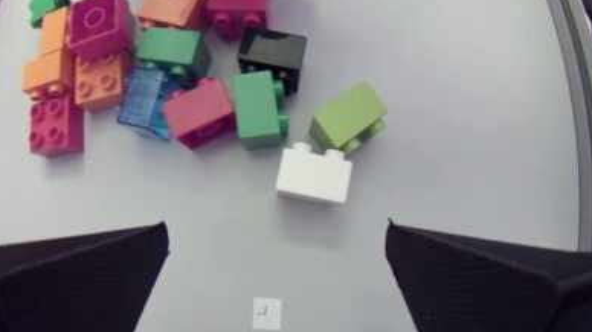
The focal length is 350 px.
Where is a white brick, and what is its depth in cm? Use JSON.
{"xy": [313, 175], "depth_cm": 15.3}
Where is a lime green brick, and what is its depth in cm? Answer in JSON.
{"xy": [347, 119], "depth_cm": 15.7}
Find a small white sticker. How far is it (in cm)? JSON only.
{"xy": [266, 312], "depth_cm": 17.0}
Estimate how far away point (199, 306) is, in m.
0.171
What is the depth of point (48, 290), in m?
0.048
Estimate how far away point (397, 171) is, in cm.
18.3
